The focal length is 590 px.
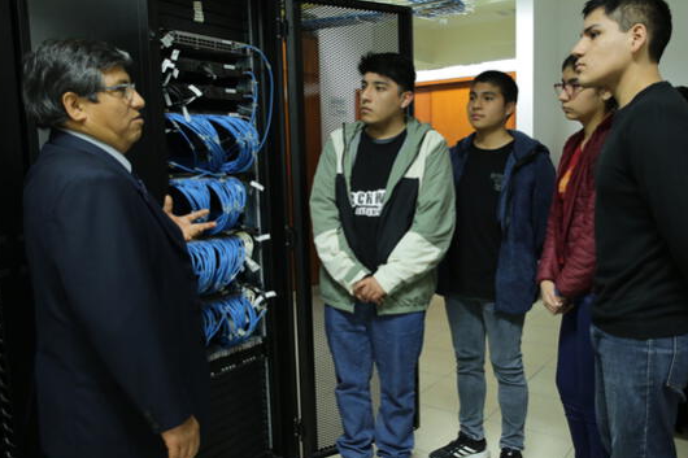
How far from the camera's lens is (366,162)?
87.1 inches

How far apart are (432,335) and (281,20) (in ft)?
9.19

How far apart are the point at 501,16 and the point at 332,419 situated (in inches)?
290

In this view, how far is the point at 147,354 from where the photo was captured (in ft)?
3.89

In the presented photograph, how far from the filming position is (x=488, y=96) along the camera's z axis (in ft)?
7.37

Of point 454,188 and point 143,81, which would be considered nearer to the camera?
point 143,81

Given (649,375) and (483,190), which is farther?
(483,190)

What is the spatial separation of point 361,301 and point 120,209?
1.13 meters

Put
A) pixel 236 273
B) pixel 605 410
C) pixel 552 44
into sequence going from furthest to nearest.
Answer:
pixel 552 44 > pixel 236 273 > pixel 605 410

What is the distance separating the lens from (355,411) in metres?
2.23

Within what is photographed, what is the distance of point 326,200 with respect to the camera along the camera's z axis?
86.4 inches

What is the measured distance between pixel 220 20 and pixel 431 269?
115cm

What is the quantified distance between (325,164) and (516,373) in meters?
1.10

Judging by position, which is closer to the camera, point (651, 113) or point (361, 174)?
point (651, 113)

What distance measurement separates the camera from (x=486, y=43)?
8.89 metres

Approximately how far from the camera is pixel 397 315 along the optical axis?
213 cm

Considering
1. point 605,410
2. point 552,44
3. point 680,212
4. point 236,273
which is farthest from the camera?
point 552,44

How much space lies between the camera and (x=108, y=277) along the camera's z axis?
1165 millimetres

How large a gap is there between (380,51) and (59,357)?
180 cm

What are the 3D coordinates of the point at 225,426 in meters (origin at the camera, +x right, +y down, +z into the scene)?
(-0.43, 0.72, 2.15)

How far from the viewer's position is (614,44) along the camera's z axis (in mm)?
1405

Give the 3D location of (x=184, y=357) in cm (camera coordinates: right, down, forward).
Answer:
(-37, 30, 139)

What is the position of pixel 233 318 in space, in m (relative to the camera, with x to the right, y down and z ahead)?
(-0.38, 0.31, 2.05)
